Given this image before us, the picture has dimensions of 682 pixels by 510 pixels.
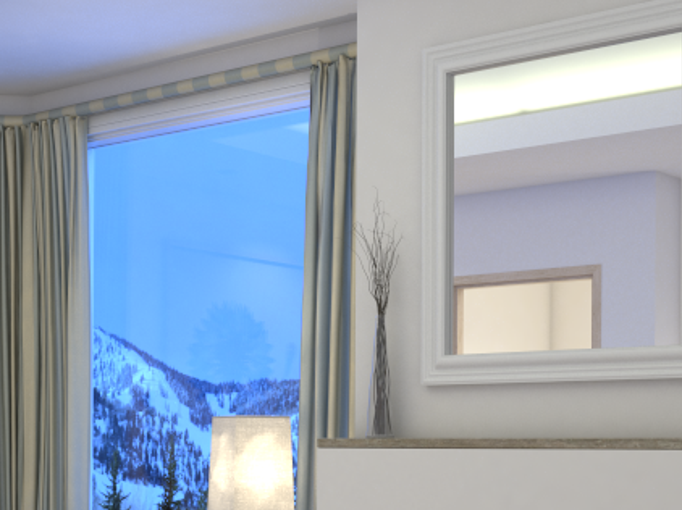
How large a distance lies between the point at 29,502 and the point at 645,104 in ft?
9.60

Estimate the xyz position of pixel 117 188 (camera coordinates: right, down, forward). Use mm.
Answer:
(-858, -255, 5522)

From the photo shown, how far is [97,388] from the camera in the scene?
5.48 m

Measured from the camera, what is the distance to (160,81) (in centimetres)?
532

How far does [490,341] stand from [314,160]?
1118mm

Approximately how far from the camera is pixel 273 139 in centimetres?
507

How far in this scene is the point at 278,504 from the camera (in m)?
4.36

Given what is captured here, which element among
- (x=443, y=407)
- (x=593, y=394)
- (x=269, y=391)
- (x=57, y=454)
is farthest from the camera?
(x=57, y=454)

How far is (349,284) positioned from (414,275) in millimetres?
588

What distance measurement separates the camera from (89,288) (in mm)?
5435

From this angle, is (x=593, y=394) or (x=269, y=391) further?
(x=269, y=391)

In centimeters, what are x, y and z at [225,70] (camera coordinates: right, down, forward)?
(-41, -64, 514)

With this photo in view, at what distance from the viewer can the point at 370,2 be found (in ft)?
14.1

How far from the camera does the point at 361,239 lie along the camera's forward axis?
422cm

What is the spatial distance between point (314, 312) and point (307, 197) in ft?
1.23

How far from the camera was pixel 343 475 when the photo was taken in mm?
4038

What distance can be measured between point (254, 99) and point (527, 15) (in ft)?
4.35

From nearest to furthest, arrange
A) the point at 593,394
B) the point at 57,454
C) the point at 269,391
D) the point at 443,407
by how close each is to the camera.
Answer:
the point at 593,394 → the point at 443,407 → the point at 269,391 → the point at 57,454

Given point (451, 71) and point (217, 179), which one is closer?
point (451, 71)

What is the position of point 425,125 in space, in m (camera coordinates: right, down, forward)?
(0.23, -0.36, 4.09)

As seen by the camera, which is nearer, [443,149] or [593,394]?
[593,394]

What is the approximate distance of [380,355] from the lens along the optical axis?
4.04 metres

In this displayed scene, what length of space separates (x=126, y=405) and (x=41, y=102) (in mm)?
1273
